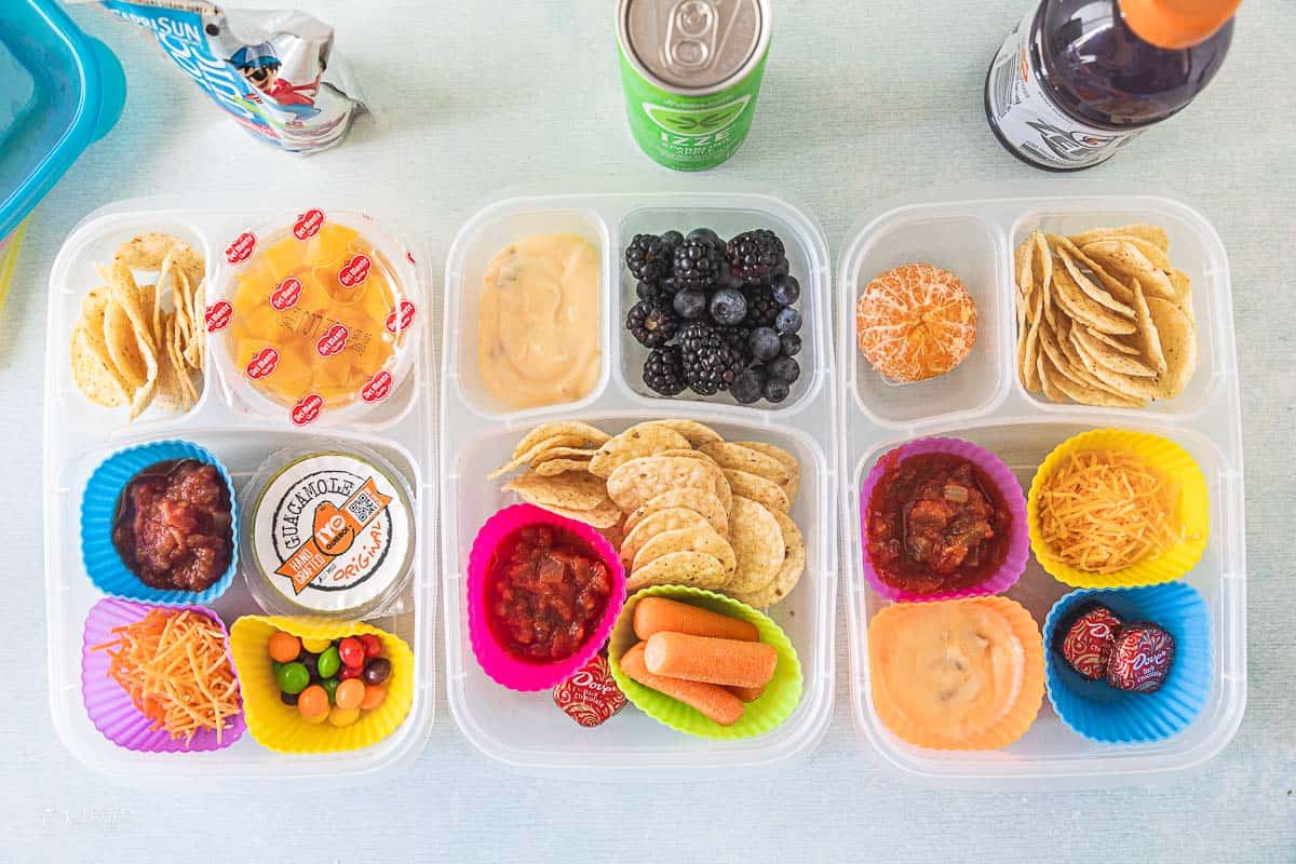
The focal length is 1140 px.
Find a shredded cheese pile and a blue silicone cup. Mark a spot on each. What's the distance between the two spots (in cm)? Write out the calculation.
Shredded cheese pile: pixel (175, 671), depth ~ 46.8 cm
Blue silicone cup: pixel (1123, 705), depth ~ 49.0 cm
Offset in the image plane ~ 39.9 cm
Depth offset = 49.0 - 46.8 = 2.2 cm
Straight-line distance = sqrt(offset in the image plane**2 + depth offset**2) = sqrt(39.9**2 + 2.2**2) = 40.0 cm
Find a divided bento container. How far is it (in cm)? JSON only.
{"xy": [1024, 448], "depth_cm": 50.3}
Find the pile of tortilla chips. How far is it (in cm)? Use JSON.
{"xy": [674, 502], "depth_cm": 46.2}
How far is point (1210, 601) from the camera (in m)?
0.484
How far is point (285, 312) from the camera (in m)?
0.476
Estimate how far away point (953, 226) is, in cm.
49.7
